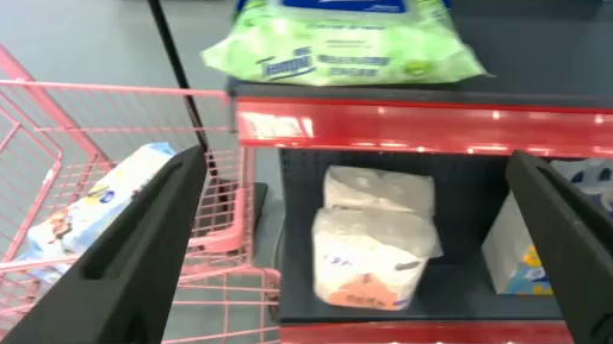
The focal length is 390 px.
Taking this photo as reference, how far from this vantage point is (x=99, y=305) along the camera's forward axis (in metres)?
0.075

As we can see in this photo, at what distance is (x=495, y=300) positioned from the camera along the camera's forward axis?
0.623 meters

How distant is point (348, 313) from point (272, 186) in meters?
0.916

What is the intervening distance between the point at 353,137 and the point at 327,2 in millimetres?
103

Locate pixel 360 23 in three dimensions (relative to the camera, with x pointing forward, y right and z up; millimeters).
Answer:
(278, 38, 105)

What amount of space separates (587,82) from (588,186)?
0.876 ft

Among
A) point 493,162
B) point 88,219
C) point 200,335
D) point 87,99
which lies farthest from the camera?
point 87,99

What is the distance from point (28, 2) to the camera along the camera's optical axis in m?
2.570

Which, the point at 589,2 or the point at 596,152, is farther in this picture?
the point at 589,2

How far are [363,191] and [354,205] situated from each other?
24 millimetres

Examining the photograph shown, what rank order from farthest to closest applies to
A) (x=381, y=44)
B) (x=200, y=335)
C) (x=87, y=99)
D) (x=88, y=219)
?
(x=87, y=99)
(x=200, y=335)
(x=88, y=219)
(x=381, y=44)

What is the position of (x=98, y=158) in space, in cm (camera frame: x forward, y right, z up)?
(83.1, -42.6, 2.6)

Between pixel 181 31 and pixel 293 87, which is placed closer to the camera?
pixel 293 87

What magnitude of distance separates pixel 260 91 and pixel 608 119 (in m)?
0.269

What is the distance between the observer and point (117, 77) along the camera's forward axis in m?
2.051

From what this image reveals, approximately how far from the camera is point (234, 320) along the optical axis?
3.622 feet

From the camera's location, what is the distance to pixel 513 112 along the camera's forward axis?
29.3 cm

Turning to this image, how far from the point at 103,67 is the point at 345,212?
6.570 ft

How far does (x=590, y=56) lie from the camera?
344 millimetres

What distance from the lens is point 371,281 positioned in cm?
55.6

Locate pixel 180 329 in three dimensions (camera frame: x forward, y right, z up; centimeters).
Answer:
(109.6, -34.6, -43.3)

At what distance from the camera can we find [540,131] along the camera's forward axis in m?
0.295

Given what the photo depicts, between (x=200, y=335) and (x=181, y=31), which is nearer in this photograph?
(x=200, y=335)
